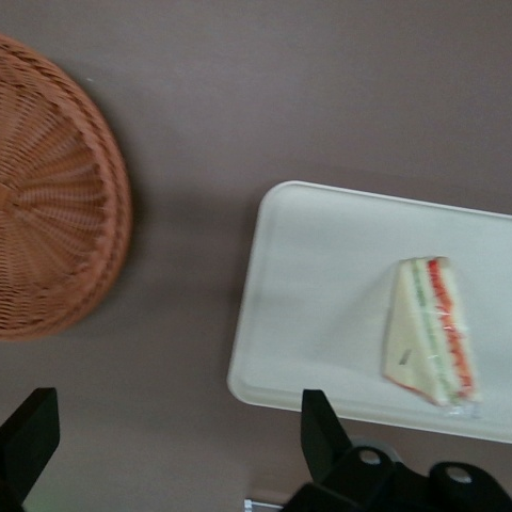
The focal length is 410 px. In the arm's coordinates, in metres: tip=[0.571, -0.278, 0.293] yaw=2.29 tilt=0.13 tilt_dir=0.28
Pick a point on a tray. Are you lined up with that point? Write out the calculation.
Tray: at (318, 268)
Spot straight below the gripper: (215, 235)
Offset right in the image ~ 0.110 m
Offset up in the image ~ -0.035 m
Image right, in the arm's axes = (cos(yaw), sin(yaw)) = (cos(2.29), sin(2.29)) = (-0.659, 0.752)
Image up, in the arm's axes = (-sin(yaw), cos(yaw)) = (-0.752, -0.659)
Move = offset right * image right + offset up * image up = 0.110 * (-0.659, 0.752) + (-0.035) * (-0.752, -0.659) = (-0.046, 0.106) m
Target = tip + move = (0.571, -0.278) + (-0.046, 0.106) = (0.525, -0.172) m
Length of the move = sqrt((-0.046)**2 + 0.106**2) = 0.116 m
Lined up (within 0.02 m)? 0.116 >= 0.02, so no
